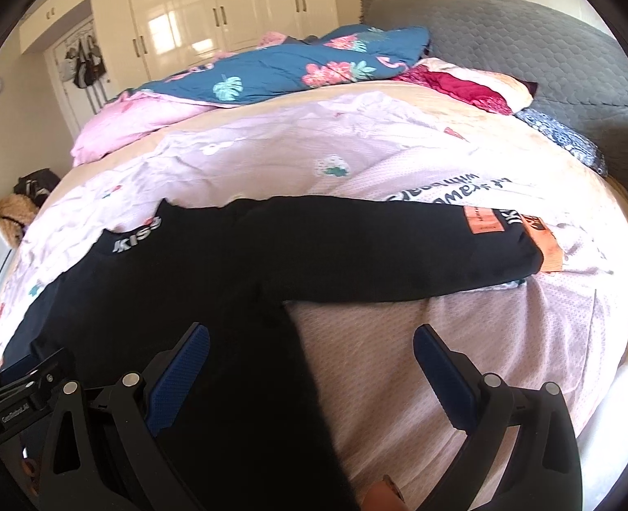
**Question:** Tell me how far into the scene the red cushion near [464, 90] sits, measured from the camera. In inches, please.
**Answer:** 25

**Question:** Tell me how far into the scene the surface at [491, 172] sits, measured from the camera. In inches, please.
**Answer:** 12

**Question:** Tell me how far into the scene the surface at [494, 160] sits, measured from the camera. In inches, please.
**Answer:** 13

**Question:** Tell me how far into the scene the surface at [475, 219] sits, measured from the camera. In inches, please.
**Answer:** 10

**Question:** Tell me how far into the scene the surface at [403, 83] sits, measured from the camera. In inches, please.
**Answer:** 32

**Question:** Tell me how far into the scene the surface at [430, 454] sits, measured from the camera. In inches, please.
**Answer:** 4

